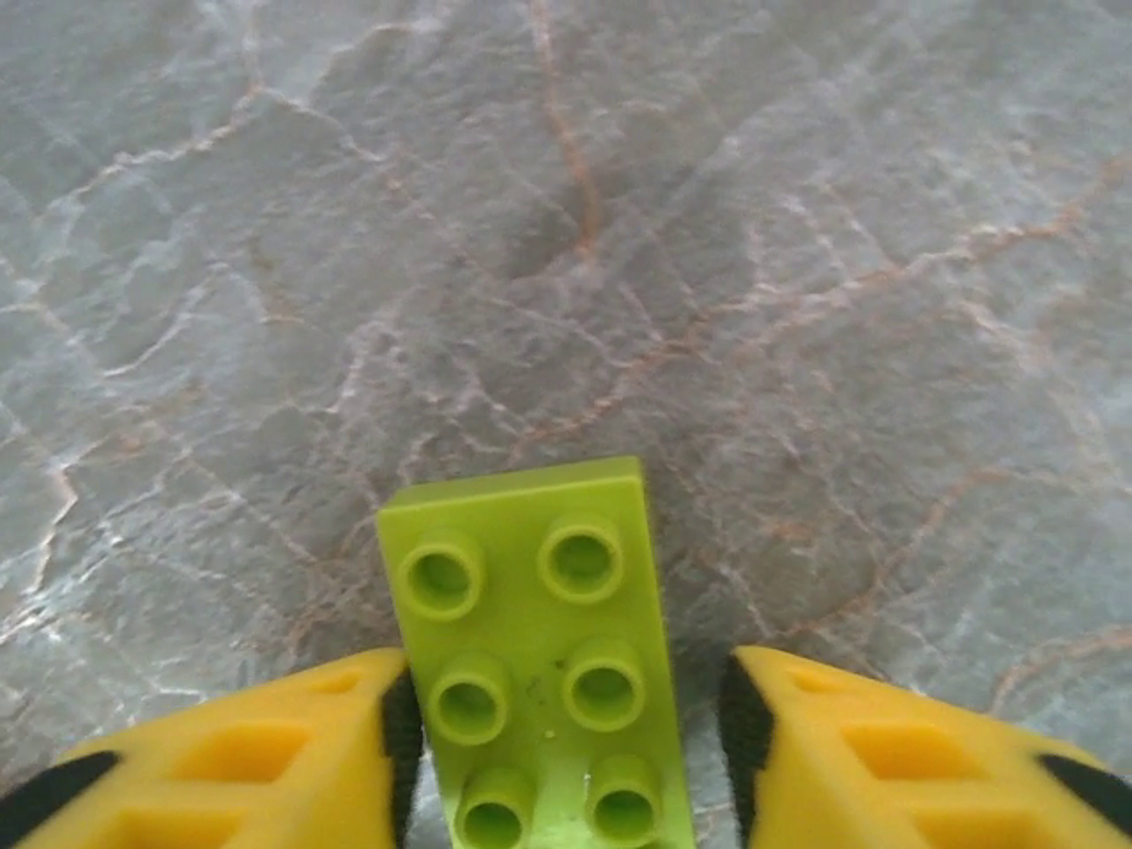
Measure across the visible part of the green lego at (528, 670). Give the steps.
Actual span: about 3.0 cm
Opposite edges: (418, 686), (665, 651)
Span in pixels = sqrt((665 - 418)^2 + (686 - 651)^2) = 249 px
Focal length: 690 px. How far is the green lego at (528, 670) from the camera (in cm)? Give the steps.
Depth = focal length * actual span / span in pixels = 690 * 3.0 / 249 = 8.3 cm
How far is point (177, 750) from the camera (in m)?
0.065
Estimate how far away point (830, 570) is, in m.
0.088
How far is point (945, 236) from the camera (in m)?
0.079
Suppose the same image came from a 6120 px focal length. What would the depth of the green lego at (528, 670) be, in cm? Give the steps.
Depth = focal length * actual span / span in pixels = 6120 * 3.0 / 249 = 73.7 cm
